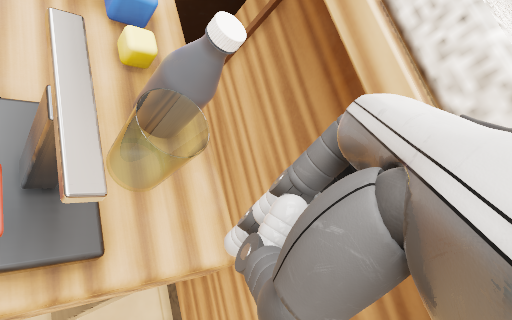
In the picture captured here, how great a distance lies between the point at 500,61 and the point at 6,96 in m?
0.463

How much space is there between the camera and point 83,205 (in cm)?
31.7

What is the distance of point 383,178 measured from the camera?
0.085 m

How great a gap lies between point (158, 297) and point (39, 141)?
3.381 ft

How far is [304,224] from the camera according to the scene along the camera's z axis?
9.2 cm

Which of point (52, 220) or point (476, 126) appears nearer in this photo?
point (476, 126)

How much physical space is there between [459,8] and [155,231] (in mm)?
379

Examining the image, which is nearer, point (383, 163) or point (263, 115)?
point (383, 163)

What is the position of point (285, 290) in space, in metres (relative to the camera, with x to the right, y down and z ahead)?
(0.008, 0.036, 0.094)

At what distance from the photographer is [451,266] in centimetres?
6.1

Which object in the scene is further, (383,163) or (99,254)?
(99,254)

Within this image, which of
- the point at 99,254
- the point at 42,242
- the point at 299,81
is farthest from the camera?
the point at 299,81

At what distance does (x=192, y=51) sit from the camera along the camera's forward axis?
0.345 meters

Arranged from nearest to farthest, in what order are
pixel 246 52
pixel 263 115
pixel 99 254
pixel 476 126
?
pixel 476 126
pixel 99 254
pixel 263 115
pixel 246 52

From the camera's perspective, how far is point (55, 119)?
0.207 meters

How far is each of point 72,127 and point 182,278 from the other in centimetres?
25.2

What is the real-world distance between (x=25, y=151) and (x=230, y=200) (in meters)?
0.658

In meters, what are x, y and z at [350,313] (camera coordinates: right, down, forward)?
(0.025, 0.040, 0.090)

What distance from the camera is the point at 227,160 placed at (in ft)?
3.034

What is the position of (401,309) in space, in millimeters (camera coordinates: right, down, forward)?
(239, 245, 564)

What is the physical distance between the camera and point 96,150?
0.688 ft

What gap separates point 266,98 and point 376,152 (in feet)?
2.405

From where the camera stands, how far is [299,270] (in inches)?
3.55
